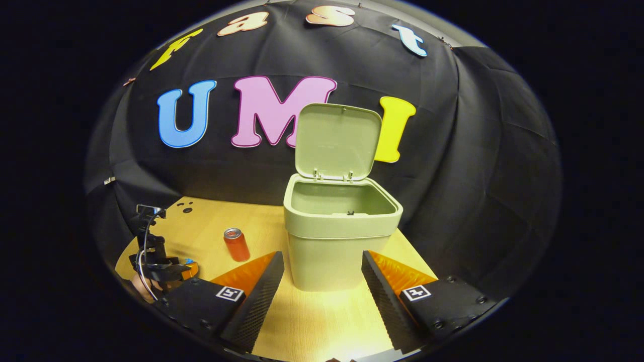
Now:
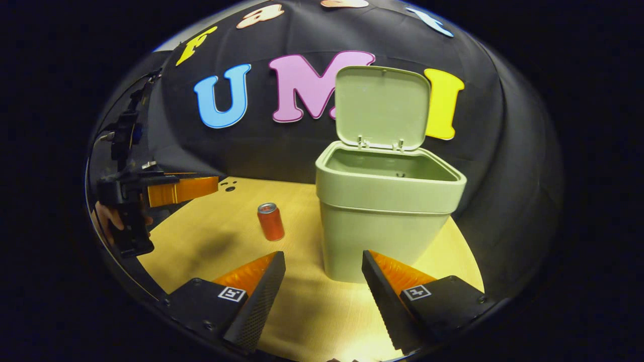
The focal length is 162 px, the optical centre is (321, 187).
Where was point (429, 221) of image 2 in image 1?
[375, 242]
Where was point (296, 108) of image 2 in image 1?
[255, 133]
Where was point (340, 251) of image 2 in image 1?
[307, 268]
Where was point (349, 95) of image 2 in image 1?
[309, 131]
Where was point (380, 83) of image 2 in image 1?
[338, 121]
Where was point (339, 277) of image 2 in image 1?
[309, 288]
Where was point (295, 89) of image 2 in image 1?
[255, 114]
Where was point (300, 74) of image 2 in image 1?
[263, 98]
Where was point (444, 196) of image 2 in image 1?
[385, 224]
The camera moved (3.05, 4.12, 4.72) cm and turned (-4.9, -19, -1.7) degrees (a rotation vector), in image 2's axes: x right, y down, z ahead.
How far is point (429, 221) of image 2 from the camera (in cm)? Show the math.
Match in image 1: (375, 242)
Lens distortion: too large to triangulate
Estimated depth ~ 17.2 cm
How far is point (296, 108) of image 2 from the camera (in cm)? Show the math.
Match in image 1: (255, 133)
Lens distortion: too large to triangulate
Estimated depth ~ 48.9 cm
